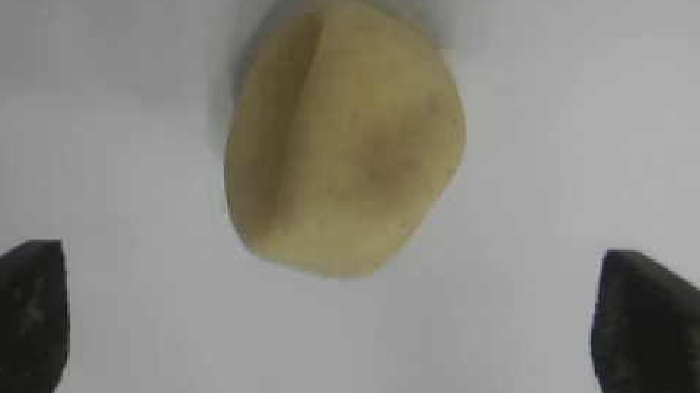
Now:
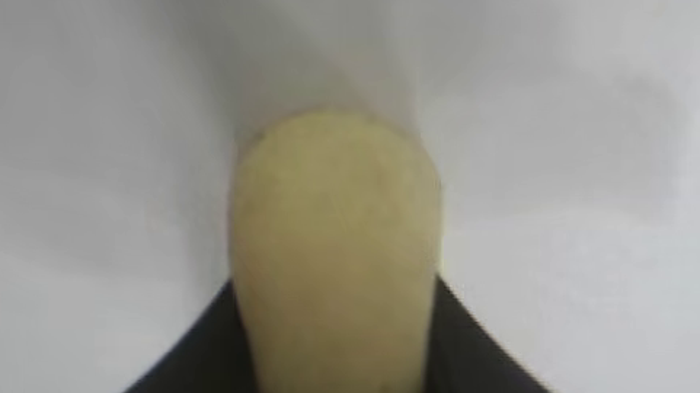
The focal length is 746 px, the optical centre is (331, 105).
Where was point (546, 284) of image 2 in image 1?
[501, 160]
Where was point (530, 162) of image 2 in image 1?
[488, 62]
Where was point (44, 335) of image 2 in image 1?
[120, 203]
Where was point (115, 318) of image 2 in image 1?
[176, 188]
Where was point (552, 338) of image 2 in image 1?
[506, 206]
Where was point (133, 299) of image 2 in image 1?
[190, 172]
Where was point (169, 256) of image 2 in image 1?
[220, 136]
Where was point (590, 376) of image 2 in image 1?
[535, 237]
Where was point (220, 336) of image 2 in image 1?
on the gripper
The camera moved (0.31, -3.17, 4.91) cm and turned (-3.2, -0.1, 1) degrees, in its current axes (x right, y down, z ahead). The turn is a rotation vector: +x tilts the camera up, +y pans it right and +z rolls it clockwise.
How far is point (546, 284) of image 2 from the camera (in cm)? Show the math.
Same point in image 1: (501, 160)
Lens distortion: small
Without the rotation = (501, 160) rotated by (3.2, 0.1, -1) degrees = (503, 115)
Shift in y = 115 − 284 = -169 px
Pixels from centre = 115 − 105 = 10 px
Depth = (focal length × move down − pixels from centre × move ahead) / shift = (746 × (-3.17) − 10 × 4.91) / (-169) = (-2364.82 − 49.1) / (-169) = -2413.92 / (-169) = 14.3 cm
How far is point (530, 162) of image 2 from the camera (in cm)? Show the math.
Same point in image 1: (488, 62)
Lens distortion: small
Without the rotation = (488, 62) rotated by (3.2, 0.1, -1) degrees = (489, 17)
Shift in y = 17 − 162 = -145 px
Pixels from centre = 17 − 105 = -88 px
Depth = (focal length × move down − pixels from centre × move ahead) / shift = (746 × (-3.17) − (-88) × 4.91) / (-145) = (-2364.82 − (-432.08)) / (-145) = -1932.74 / (-145) = 13.3 cm
